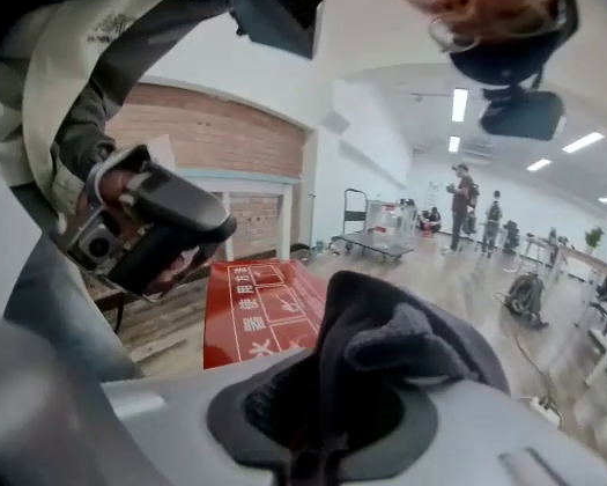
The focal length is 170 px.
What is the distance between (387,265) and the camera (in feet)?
6.097

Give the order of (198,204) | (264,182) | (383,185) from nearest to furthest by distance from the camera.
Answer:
(198,204)
(264,182)
(383,185)

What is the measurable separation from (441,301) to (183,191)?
1.667 m

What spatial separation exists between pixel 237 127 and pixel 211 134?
0.244 metres

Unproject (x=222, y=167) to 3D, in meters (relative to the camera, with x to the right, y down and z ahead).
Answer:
(-0.655, -0.613, 1.335)

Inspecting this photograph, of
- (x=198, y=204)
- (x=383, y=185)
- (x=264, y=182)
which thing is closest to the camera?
(x=198, y=204)

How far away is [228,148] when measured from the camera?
1325 millimetres

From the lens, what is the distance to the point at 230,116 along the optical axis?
1.254m

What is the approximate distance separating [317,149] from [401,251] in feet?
5.007

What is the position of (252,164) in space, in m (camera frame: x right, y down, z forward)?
(-0.464, -0.704, 1.528)

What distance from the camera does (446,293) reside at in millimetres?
1255

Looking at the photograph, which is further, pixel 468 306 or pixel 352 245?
pixel 352 245

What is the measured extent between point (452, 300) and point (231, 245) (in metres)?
1.975

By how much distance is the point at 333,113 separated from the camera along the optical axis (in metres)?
1.685

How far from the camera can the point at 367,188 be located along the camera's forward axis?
3.357 m

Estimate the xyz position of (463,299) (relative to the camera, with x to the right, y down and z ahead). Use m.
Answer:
(1.432, 0.477, 1.138)

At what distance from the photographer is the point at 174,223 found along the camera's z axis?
0.364 feet

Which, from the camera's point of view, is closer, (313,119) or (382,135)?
(313,119)

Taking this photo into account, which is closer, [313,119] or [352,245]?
[313,119]

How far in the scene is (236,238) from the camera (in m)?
1.562

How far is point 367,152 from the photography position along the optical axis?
9.372 ft

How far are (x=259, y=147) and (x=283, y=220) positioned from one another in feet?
3.445

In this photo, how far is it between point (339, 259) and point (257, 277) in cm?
172.3
